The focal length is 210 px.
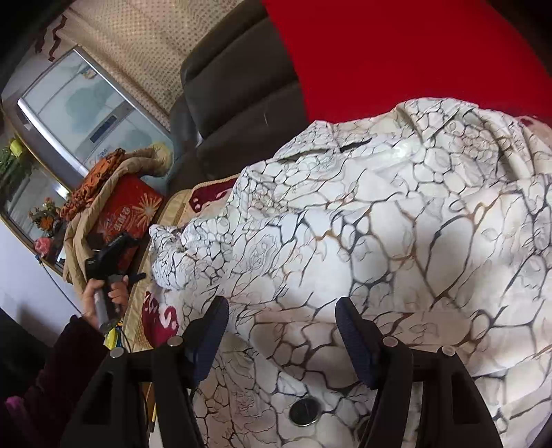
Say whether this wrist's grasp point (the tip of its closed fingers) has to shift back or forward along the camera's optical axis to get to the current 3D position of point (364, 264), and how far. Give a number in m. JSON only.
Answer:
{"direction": "forward", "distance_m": 0.026}

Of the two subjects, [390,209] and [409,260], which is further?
[390,209]

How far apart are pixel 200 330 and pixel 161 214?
2.138 ft

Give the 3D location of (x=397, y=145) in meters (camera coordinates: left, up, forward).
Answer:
(-0.139, 0.115, 0.203)

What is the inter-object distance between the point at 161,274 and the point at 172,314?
0.075 meters

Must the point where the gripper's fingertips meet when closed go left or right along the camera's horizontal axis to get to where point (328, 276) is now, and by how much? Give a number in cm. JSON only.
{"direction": "right", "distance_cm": 3.9}

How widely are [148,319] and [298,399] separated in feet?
1.366

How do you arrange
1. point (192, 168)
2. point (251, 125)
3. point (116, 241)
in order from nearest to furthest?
point (116, 241) → point (251, 125) → point (192, 168)

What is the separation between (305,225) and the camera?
19.8 cm

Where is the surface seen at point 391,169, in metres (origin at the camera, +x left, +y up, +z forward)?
(-0.116, 0.076, 0.189)

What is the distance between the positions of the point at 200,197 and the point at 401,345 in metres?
0.639

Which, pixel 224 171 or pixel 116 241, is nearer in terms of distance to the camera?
pixel 116 241

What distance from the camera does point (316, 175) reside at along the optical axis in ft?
0.820

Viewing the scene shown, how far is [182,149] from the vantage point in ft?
2.654

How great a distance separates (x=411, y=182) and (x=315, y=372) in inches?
7.18

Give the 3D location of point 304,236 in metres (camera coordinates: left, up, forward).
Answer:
(-0.023, 0.005, 0.196)

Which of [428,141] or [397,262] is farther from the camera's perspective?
[428,141]

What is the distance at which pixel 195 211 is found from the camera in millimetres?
598

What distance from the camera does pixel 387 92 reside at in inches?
10.69

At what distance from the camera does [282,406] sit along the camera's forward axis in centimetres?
12.4

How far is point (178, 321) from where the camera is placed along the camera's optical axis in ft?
0.975

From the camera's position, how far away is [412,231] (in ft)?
0.477

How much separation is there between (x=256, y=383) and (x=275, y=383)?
2.2 centimetres

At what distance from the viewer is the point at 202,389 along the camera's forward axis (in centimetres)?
17.5

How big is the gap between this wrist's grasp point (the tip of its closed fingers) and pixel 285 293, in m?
0.055

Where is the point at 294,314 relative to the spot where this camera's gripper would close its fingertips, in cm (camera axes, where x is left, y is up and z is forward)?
(-1.1, -2.0, 3.1)

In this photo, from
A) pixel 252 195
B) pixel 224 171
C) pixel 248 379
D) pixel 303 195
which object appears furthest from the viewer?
pixel 224 171
